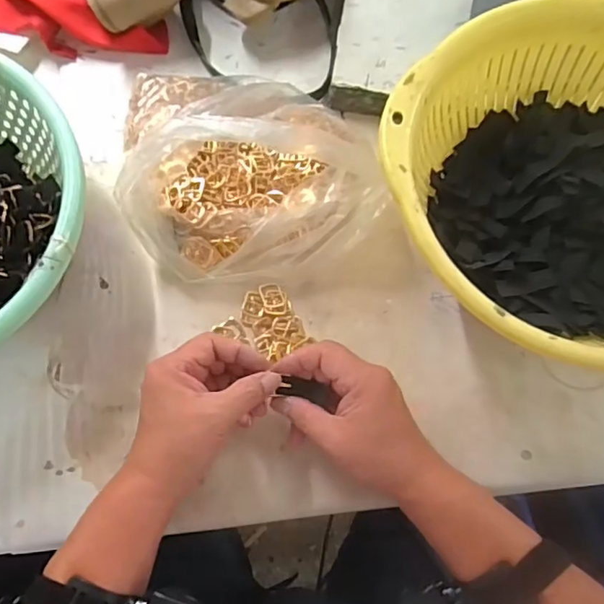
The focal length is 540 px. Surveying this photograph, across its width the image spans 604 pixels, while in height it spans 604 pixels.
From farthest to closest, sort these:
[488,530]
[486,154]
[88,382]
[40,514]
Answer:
1. [486,154]
2. [88,382]
3. [40,514]
4. [488,530]

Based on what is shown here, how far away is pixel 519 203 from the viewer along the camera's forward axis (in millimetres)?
461

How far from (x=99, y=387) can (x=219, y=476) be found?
0.398 feet

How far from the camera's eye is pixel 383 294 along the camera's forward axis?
46.9 cm

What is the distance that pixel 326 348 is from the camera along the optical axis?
1.231 feet

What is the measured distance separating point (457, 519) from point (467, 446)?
0.09 m

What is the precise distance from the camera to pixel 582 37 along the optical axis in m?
0.46

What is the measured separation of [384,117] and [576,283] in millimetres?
198

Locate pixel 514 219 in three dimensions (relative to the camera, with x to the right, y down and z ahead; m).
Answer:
(0.170, -0.062, 0.460)

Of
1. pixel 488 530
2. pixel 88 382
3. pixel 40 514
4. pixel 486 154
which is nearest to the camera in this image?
pixel 488 530

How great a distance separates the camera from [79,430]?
1.350ft

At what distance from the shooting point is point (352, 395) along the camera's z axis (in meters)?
0.36

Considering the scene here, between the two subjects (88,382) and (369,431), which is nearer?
(369,431)

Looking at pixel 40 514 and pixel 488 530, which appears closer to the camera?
pixel 488 530

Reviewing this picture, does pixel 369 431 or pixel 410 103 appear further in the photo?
pixel 410 103

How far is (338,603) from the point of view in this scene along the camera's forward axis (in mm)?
535

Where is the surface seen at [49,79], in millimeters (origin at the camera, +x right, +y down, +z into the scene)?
(-237, -202, 524)

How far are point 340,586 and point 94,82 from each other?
21.99 inches

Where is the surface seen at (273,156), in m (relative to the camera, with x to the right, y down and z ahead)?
(-0.027, -0.124, 0.500)

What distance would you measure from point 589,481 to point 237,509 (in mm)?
273

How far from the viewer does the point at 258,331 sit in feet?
1.47

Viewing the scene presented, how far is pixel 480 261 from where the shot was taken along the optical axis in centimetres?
43.4

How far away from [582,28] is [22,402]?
525mm
